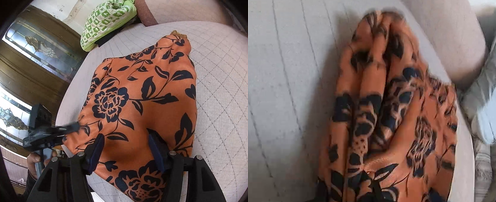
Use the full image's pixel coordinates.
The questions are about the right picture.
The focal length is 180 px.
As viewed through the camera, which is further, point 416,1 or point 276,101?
point 416,1

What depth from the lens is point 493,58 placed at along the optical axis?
60.7 cm

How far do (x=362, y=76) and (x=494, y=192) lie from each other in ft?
3.060

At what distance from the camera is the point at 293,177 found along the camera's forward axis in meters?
0.104

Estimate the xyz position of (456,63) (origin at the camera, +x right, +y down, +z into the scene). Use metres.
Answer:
(0.324, -0.155, 0.649)

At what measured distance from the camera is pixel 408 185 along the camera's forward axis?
14.6cm

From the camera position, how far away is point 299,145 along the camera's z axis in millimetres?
117

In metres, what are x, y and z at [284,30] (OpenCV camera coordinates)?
(-0.070, -0.062, 0.134)

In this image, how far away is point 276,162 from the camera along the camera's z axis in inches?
3.92

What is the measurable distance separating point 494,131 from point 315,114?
839 mm

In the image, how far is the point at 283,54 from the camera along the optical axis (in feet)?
0.420

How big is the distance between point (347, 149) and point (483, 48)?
73.4 cm

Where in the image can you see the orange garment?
[377, 119]

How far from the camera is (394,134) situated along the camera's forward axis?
0.136m

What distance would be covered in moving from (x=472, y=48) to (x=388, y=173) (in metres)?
0.664

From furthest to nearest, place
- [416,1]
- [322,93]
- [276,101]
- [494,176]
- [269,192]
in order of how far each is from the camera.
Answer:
[494,176], [416,1], [322,93], [276,101], [269,192]

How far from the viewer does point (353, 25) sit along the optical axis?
21.7 centimetres

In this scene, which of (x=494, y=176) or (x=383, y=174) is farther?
(x=494, y=176)
